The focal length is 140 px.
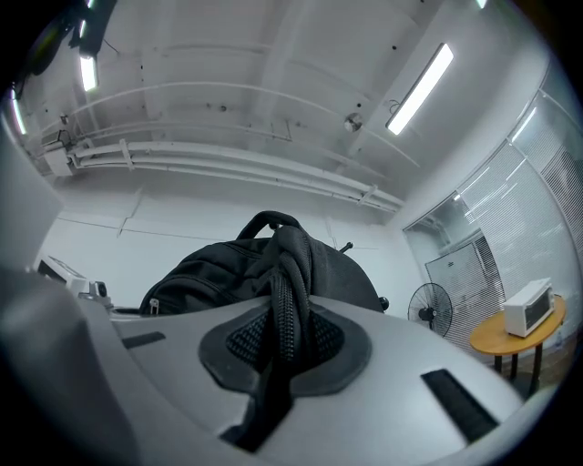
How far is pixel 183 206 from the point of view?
130.7cm

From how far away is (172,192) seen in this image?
1341 mm

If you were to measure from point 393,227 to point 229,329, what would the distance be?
263.5 cm

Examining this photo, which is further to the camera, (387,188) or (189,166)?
(387,188)

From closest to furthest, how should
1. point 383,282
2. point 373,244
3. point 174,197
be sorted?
1. point 174,197
2. point 383,282
3. point 373,244

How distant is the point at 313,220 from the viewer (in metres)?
1.772

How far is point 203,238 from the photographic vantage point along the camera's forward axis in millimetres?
1214

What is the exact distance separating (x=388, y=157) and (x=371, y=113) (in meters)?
0.857

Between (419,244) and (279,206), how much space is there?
7.694 feet

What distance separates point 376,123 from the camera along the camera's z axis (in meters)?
1.469

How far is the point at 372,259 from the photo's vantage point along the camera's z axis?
1.708 metres

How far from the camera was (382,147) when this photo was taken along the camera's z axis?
185.2cm

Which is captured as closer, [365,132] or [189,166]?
[189,166]

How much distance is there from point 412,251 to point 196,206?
3050 millimetres

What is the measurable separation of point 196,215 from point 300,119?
1878 mm

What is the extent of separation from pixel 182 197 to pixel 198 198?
0.669ft

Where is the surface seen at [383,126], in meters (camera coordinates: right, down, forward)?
(1.306, -1.507, 1.483)

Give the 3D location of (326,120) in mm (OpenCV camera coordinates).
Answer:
(507, -1627, 1686)

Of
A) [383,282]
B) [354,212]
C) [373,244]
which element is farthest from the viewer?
[354,212]

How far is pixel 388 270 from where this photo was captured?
5.557ft

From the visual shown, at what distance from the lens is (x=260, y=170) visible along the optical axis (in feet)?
4.211

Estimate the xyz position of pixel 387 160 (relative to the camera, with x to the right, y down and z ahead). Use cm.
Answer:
(171.3, -126.0, 203.1)

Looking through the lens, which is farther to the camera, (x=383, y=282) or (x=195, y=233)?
(x=383, y=282)
